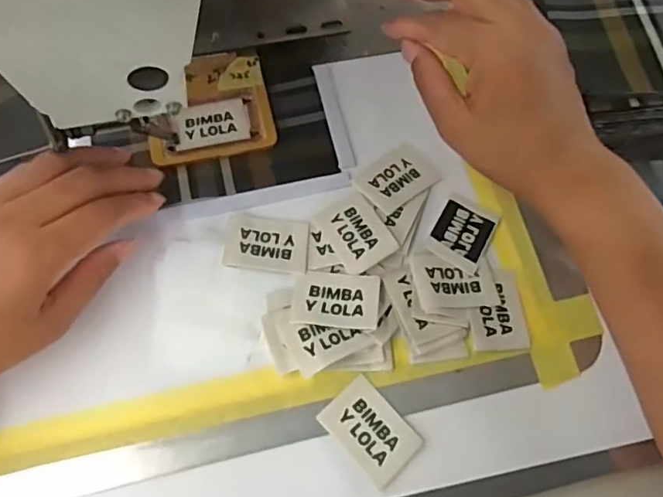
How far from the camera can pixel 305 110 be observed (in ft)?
1.218

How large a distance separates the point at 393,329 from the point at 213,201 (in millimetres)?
134

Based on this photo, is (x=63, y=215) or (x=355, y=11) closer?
(x=63, y=215)

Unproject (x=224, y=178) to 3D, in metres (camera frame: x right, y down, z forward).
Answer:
(-0.068, -0.045, 0.351)

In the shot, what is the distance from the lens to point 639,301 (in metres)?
0.285

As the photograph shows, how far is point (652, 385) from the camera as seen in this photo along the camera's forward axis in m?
0.289

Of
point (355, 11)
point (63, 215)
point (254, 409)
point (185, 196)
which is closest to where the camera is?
point (63, 215)

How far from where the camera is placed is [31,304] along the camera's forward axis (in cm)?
27.1

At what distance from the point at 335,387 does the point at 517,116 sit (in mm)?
174

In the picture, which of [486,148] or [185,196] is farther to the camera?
[185,196]

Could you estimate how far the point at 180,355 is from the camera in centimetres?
31.5

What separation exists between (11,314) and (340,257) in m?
0.173

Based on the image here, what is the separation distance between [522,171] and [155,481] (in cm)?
25.4

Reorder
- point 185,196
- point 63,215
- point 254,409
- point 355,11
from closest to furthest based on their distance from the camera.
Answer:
point 63,215
point 254,409
point 185,196
point 355,11

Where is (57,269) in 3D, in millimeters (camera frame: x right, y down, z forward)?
(-134, 10, 273)

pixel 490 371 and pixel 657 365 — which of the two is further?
pixel 490 371

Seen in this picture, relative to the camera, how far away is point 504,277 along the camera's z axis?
1.105 ft

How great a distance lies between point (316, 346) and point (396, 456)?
0.071m

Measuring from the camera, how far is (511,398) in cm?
31.7

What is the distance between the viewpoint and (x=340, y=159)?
0.361 meters

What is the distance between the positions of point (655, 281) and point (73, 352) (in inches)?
12.17

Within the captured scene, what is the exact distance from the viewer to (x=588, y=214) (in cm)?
29.3

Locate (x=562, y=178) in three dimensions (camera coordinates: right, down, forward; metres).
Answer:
(0.122, -0.037, 0.295)
